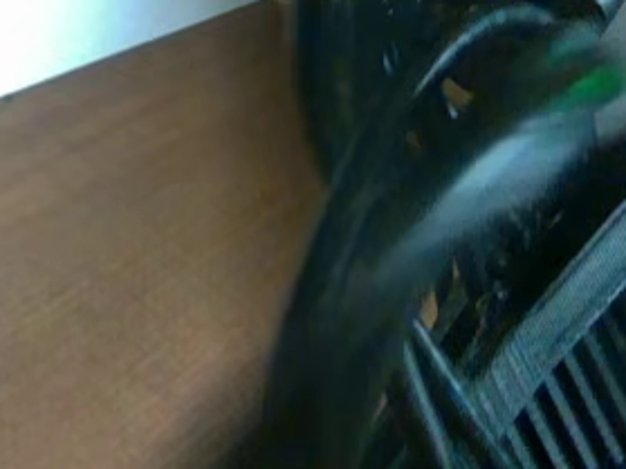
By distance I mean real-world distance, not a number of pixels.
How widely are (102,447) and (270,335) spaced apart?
165 mm

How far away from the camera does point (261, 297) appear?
0.60 m

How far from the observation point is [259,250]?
64.5 cm

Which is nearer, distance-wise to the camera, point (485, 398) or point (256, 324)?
point (485, 398)

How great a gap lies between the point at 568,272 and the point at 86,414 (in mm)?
427

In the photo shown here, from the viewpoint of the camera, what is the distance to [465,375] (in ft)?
0.37

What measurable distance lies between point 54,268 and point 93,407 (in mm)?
137

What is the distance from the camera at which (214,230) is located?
25.51 inches

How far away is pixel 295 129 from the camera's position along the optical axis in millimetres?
802

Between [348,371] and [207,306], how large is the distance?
49.2 cm

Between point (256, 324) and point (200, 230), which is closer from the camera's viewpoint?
point (256, 324)

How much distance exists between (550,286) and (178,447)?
40.7cm

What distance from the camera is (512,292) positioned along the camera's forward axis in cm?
11.9

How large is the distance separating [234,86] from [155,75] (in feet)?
0.29

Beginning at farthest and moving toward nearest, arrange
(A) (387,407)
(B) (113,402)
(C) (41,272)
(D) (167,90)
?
(D) (167,90) > (C) (41,272) > (B) (113,402) > (A) (387,407)

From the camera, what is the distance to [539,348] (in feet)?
0.38

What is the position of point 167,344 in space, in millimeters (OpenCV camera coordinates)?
(-110, 83, 539)

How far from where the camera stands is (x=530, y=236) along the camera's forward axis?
0.400 feet

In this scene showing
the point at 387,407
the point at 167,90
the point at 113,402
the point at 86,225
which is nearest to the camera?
the point at 387,407

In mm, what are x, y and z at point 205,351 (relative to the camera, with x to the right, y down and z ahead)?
(-82, 89, 545)

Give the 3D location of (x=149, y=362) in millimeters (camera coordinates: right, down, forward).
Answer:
(-121, 94, 524)

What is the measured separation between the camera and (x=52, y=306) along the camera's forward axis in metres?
0.54

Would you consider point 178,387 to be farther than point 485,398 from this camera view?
Yes
